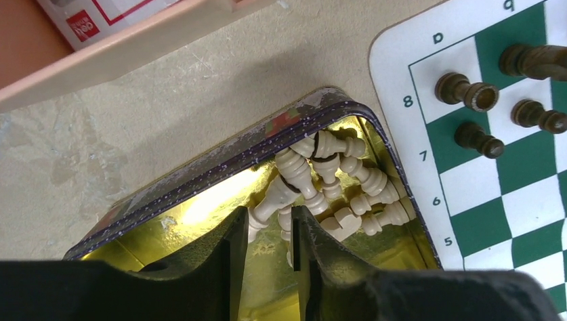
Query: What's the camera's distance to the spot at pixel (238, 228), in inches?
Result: Looks like 4.3in.
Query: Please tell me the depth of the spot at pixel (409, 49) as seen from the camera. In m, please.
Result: 0.153m from the camera.
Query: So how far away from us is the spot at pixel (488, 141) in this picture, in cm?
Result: Around 15.1cm.
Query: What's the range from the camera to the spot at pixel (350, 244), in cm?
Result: Close to 19.6cm.
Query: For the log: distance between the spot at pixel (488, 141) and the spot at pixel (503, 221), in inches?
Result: roughly 3.4in
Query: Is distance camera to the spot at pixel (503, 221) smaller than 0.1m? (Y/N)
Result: N
